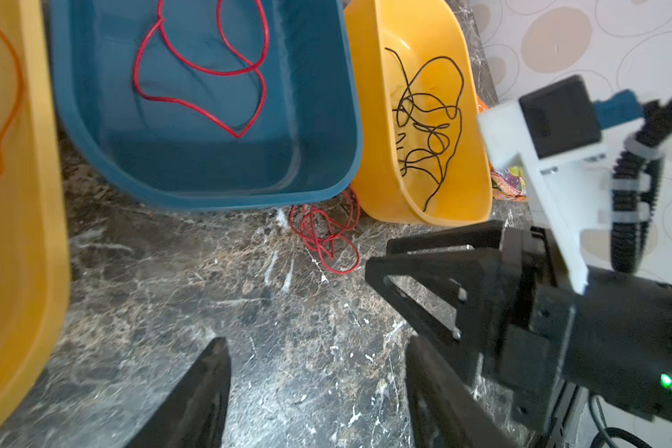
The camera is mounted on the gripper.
<question>Which side of the frame must the yellow tray near 397,14 be shifted toward so it is in line with the gripper?</question>
<answer>Left</answer>
<question>Tell me: right or left, which direction moves the gripper away from the blue tray near 167,157?</question>
<answer>Right</answer>
<question>As seen in the frame, should the yellow tray near 397,14 be carried up or down to reach the blue tray near 167,157?</question>
<answer>Down</answer>
<question>Would getting the blue tray near 167,157 to the yellow tray near 397,14 involve moving it closer to the camera or farther from the camera?</question>
<answer>Farther</answer>
